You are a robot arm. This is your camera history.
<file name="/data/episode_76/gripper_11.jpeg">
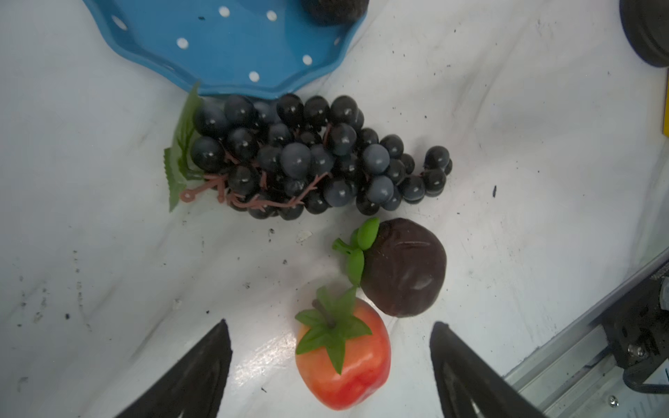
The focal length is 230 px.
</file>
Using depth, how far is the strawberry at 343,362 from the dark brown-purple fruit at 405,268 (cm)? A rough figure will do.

6

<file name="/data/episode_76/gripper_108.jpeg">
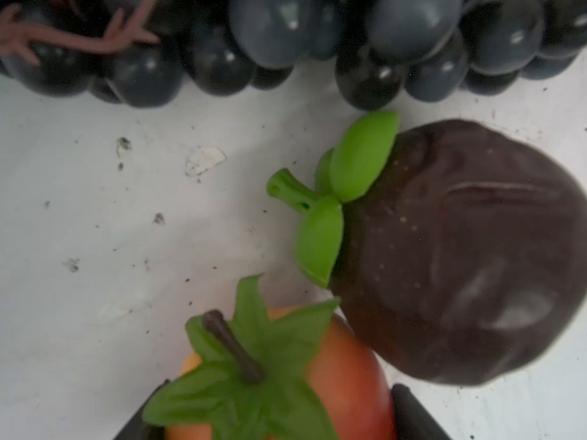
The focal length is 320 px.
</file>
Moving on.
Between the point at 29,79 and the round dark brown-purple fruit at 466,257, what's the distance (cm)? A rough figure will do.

9

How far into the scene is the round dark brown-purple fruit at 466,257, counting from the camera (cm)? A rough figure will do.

6

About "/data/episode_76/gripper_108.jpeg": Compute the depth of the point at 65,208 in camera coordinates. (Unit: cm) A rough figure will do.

10

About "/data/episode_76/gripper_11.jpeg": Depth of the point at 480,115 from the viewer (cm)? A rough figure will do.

23

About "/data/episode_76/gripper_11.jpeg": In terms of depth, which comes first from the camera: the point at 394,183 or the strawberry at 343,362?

strawberry at 343,362

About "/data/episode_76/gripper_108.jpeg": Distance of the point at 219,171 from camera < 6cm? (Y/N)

N.

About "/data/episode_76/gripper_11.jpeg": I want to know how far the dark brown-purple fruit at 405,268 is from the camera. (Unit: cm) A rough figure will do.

14

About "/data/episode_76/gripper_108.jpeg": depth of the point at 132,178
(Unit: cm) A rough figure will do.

10

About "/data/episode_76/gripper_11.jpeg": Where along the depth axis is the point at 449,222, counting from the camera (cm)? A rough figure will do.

21

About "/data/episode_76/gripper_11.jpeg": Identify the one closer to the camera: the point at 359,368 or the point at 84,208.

point at 359,368

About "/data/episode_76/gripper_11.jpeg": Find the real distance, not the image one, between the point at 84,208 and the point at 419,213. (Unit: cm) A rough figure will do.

24

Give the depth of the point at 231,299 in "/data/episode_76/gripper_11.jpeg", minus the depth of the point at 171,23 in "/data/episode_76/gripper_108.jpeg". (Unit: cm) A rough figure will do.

10

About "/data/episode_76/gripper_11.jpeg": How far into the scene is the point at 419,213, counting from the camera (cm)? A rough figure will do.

20

